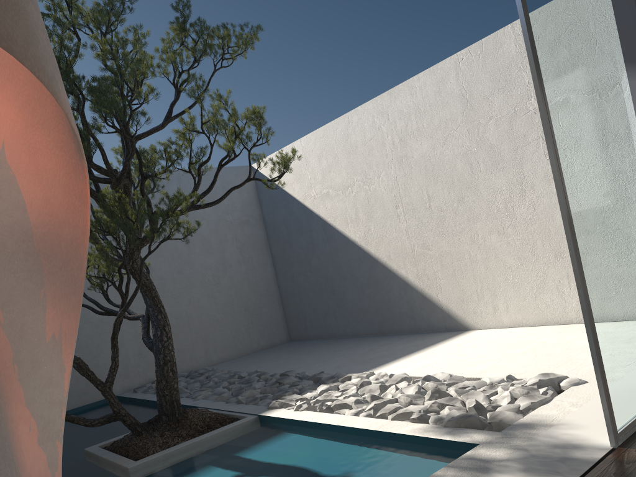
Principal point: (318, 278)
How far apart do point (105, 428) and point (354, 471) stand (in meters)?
3.27

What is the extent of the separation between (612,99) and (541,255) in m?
2.58

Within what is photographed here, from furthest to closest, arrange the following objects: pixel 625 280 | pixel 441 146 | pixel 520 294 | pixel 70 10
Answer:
pixel 441 146 → pixel 520 294 → pixel 70 10 → pixel 625 280

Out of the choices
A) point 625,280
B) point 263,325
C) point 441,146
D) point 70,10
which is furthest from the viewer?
point 263,325

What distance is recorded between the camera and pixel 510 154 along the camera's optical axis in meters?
5.14

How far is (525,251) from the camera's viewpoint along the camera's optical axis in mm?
5191

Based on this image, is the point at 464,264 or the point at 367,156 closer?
the point at 464,264

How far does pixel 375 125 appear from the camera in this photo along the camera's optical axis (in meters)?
6.34

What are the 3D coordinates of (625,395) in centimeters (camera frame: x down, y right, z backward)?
(50, 133, -237)

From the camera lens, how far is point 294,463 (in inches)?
120

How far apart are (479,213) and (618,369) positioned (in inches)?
131

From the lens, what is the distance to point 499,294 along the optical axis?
5.49 m

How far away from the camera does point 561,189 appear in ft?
7.28

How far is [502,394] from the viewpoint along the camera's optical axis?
3170 millimetres

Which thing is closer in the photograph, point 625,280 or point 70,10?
point 625,280

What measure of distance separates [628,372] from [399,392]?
1.60m

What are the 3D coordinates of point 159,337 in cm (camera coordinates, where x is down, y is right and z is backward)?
(44, -119, -411)

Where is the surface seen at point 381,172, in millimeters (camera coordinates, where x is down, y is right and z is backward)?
(-1234, 741, -6395)

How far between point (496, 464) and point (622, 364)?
706mm

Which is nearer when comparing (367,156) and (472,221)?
(472,221)

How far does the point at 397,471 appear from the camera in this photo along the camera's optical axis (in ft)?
8.59

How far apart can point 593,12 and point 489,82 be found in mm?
2591

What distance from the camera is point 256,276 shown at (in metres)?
8.21
